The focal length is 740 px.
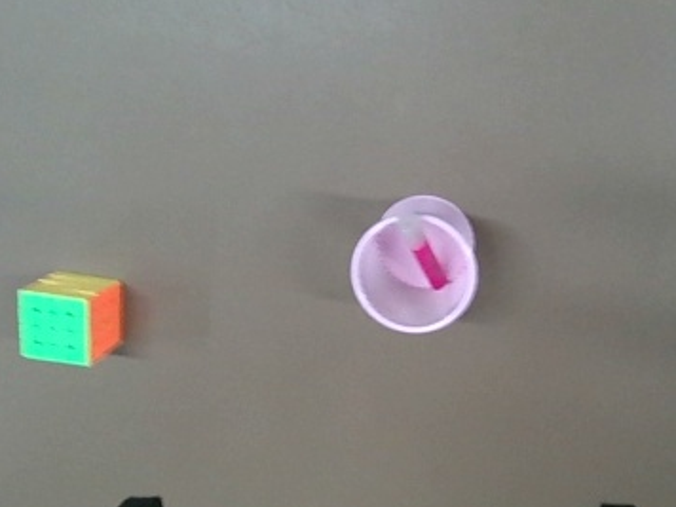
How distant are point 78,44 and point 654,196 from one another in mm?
489

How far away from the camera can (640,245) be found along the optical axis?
23.04 inches

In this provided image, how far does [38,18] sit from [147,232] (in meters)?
0.194

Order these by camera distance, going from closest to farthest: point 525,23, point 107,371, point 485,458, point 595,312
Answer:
1. point 525,23
2. point 595,312
3. point 485,458
4. point 107,371

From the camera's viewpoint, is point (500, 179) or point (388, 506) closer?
point (500, 179)

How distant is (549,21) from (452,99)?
95 mm

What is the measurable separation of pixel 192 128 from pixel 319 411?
273 mm

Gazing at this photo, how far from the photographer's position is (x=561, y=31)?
558mm

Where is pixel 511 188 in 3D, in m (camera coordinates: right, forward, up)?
(0.143, 0.596, 0.053)

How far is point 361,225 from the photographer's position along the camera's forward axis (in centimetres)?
62.8

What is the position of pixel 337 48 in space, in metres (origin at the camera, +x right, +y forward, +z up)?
(0.000, 0.596, 0.164)

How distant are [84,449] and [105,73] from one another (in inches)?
14.05

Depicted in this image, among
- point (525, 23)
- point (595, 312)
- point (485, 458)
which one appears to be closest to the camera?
point (525, 23)

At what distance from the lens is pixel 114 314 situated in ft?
2.230

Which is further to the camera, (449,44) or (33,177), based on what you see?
(33,177)

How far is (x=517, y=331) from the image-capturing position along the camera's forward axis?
0.624 meters

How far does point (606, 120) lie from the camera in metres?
0.567

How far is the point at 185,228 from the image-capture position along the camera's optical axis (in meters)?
0.661

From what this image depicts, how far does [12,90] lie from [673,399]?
24.67 inches

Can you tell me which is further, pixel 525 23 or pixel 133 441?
pixel 133 441

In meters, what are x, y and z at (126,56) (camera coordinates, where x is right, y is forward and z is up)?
(-0.172, 0.632, 0.162)

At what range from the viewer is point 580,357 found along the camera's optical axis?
0.618 metres

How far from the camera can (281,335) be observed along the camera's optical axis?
668mm
